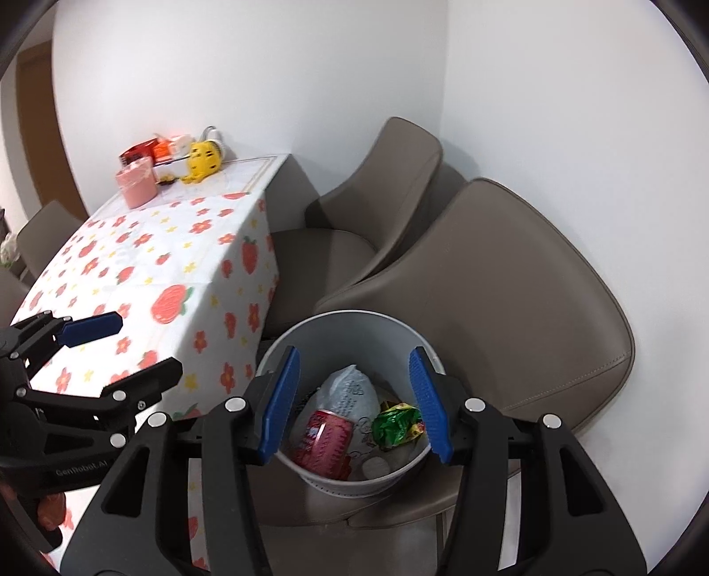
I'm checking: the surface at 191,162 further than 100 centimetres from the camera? No.
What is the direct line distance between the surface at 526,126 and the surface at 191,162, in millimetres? ~898 millimetres.
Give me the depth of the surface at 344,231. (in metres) ~0.985 metres.
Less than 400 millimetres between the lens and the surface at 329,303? No.
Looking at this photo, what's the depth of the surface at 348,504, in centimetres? ~38.4 centimetres.
